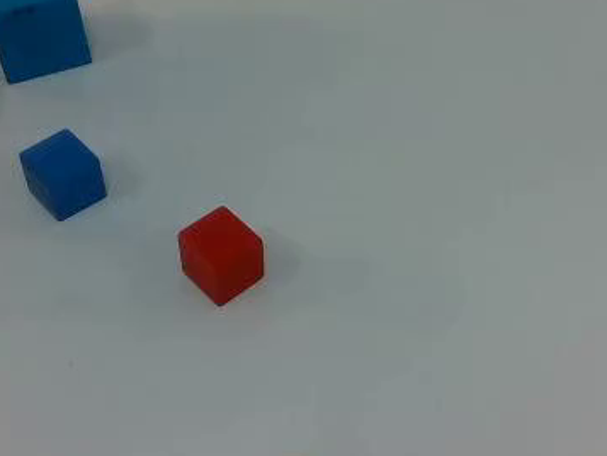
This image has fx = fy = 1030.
The way the large blue block @ (x=31, y=12) must go, vertically in the frame, to land at the red block @ (x=220, y=254) is down.
The way the red block @ (x=220, y=254) must go, vertically in the frame, to land at the small blue block @ (x=63, y=174) is up.
If the small blue block @ (x=63, y=174) were picked up and set down at the red block @ (x=220, y=254), it would have traveled across the image to the right.
